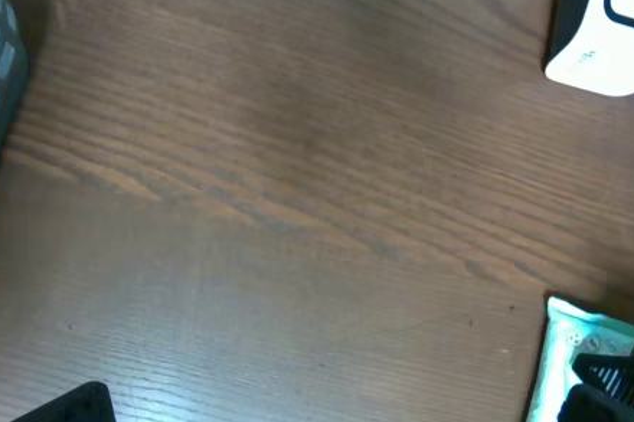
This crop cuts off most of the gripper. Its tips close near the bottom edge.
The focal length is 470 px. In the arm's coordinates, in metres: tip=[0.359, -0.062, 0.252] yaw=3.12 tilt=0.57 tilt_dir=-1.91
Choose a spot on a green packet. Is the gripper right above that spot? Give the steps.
Green packet: pixel (584, 331)
Spot straight below the gripper: (261, 316)
Error right in the picture ≈ 0.268 m
Error up in the picture ≈ -0.013 m
Picture right, in the arm's axes = (cos(yaw), sin(yaw)) = (cos(3.12), sin(3.12)) = (-1.000, 0.022)
Picture up, in the arm's axes = (-sin(yaw), cos(yaw)) = (-0.022, -1.000)
Move = error right * picture right + error up * picture up = 0.268 * (-1.000, 0.022) + (-0.013) * (-0.022, -1.000) = (-0.268, 0.019) m
Goal = tip + move = (0.359, -0.062) + (-0.268, 0.019) = (0.091, -0.043) m
Length of the move = sqrt((-0.268)^2 + 0.019^2) = 0.269 m
Lined up (within 0.02 m)? 0.269 >= 0.02, so no
